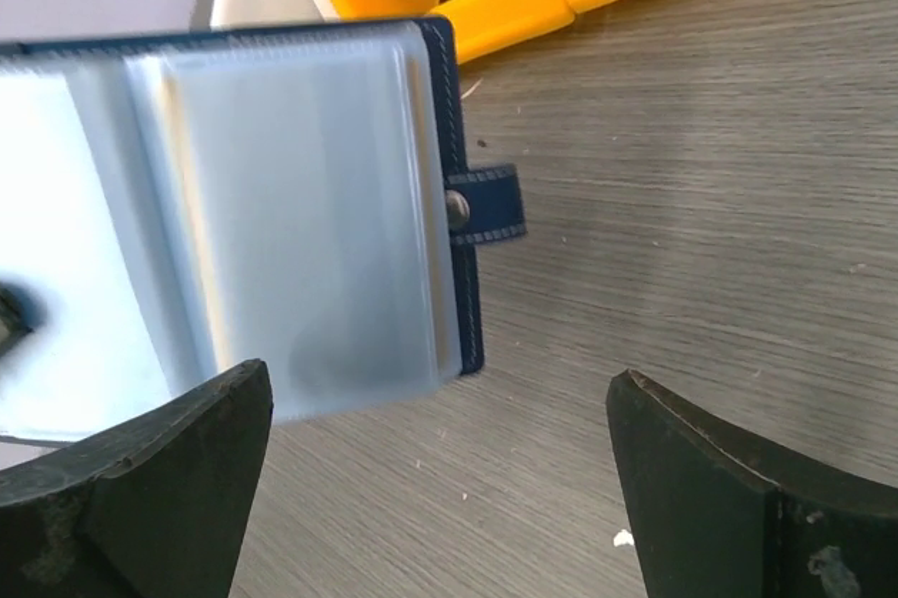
Operator: Left or right of the claw is the card holder @ (377, 343)?
Options: left | right
Robot: left
Operator: How far does the TCP still need to travel forward to reach the level of the card holder @ (377, 343)?
Options: 4.3 centimetres | 2.0 centimetres | 0.9 centimetres | 9.2 centimetres
Robot: 2.0 centimetres
